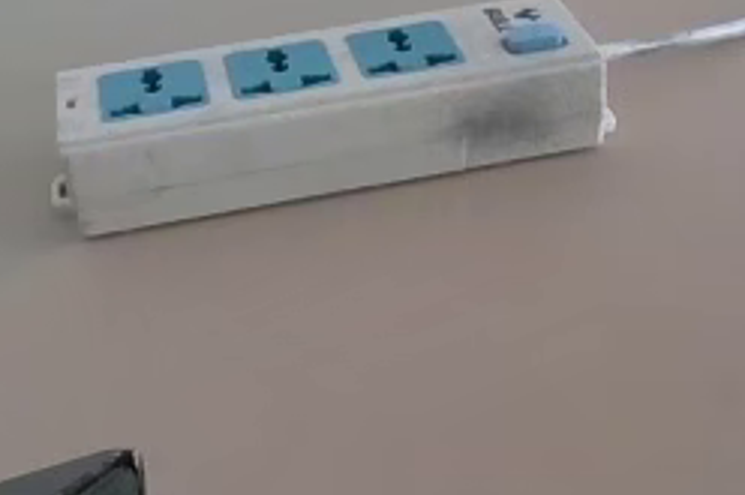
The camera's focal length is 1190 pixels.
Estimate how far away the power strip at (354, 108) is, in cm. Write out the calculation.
Actual size ~ 16.9 cm
Edges: (64, 156), (603, 68)
Size in the image = sqrt((603 - 64)**2 + (156 - 68)**2) = 546 px
Depth = focal length * actual size / size in the image = 1190 * 16.9 / 546 = 36.8 cm
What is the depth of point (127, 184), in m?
0.362
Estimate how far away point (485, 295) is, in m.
0.342
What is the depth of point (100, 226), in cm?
36.9
